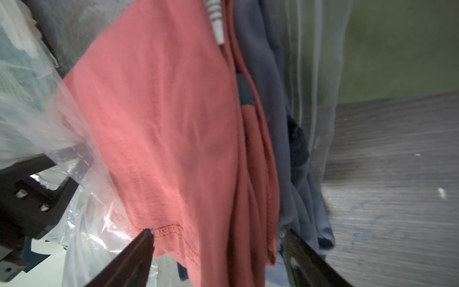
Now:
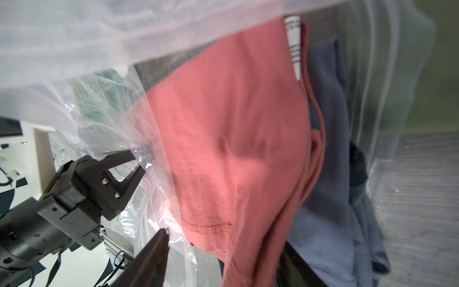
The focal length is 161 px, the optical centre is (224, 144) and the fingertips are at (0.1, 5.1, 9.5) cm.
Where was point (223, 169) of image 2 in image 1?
[160, 164]
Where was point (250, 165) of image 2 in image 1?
[184, 156]
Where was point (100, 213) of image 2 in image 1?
[20, 233]
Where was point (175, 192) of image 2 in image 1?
[118, 195]
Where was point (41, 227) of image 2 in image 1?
out of view
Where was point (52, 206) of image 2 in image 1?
out of view
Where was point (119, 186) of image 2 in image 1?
[51, 196]
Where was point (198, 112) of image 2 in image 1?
[121, 96]
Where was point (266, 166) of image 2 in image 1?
[200, 155]
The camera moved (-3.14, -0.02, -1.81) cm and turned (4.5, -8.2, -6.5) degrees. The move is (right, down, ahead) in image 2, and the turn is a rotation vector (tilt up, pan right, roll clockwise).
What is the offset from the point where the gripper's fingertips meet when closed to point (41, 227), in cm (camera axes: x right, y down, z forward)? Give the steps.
Match in image 1: out of view, so can't triangulate
Depth ≈ 14.4 cm
Right of the camera ≈ -16.4 cm
Down from the camera ≈ 7.0 cm
Offset = (right, down, depth) - fingertips = (-16.4, 7.0, 14.4) - (0.1, 5.1, 9.5) = (-16.5, 1.9, 4.9) cm
Between the fingers? no
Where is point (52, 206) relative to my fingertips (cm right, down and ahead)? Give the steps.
Match in image 1: out of view, so can't triangulate
Depth ≈ 13.1 cm
Right of the camera ≈ -14.1 cm
Down from the camera ≈ 4.8 cm
Offset = (right, down, depth) - fingertips = (-14.1, 4.8, 13.1) - (0.1, 5.1, 9.5) = (-14.2, -0.3, 3.6) cm
Between the fingers? no
